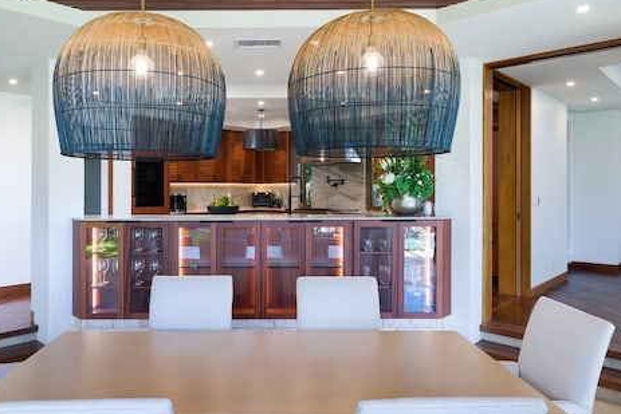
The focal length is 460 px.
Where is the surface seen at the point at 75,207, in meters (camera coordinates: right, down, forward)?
(-2.19, 0.00, 4.07)

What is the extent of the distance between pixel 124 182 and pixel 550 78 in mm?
4755

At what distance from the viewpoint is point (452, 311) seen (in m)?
4.39

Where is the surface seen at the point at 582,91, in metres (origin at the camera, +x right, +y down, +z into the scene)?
(3.35, -1.44, 6.03)

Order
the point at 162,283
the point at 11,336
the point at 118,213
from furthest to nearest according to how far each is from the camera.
the point at 118,213 → the point at 11,336 → the point at 162,283

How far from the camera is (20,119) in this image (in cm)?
526

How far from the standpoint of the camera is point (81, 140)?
1551 mm

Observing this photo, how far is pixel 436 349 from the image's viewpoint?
6.98 ft

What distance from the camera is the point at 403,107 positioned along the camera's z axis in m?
1.61

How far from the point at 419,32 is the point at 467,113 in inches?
112

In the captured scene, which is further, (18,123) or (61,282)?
(18,123)

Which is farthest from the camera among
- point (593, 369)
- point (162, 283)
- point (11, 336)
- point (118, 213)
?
point (118, 213)

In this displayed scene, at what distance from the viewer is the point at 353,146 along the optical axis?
1674 mm

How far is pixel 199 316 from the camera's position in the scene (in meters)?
2.53

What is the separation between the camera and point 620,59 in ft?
15.0

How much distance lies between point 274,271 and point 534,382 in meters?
2.47

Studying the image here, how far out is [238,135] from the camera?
7.98 metres

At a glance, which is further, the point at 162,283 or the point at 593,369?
the point at 162,283

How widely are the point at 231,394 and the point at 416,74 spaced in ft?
4.15

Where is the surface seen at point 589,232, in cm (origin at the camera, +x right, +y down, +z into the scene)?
(422, 38, 750)

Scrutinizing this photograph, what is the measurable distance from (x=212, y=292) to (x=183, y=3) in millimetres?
2116

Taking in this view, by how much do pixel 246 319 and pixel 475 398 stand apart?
3.20 m

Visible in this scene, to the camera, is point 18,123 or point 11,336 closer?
point 11,336
